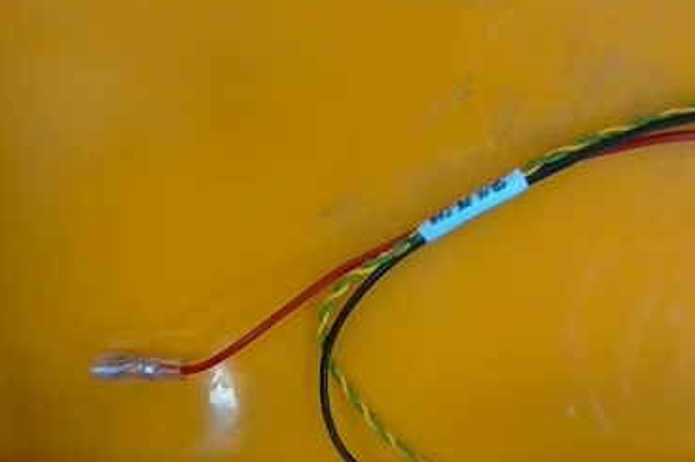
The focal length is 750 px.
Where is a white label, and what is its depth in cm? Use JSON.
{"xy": [512, 186], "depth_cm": 14.9}
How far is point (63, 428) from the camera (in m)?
0.192
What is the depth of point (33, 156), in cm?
15.9
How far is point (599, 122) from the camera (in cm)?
14.5
